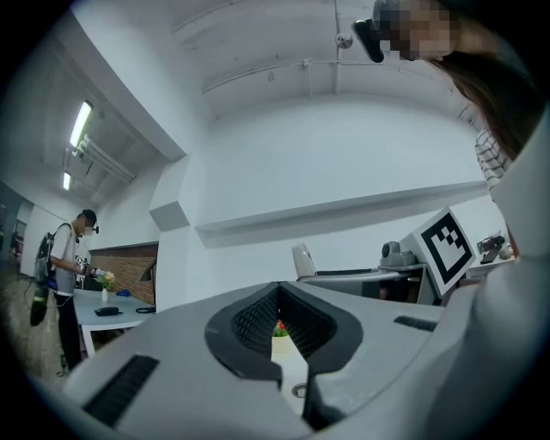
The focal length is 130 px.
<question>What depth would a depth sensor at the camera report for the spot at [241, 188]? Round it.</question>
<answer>36 inches or so.</answer>
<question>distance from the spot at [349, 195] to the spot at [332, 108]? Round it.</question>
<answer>Roughly 44 inches in a straight line.</answer>
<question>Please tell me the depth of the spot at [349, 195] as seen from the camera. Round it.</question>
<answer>The spot at [349, 195] sits about 29 inches away.</answer>
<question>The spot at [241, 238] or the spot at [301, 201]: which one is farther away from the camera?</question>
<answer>The spot at [241, 238] is further.</answer>
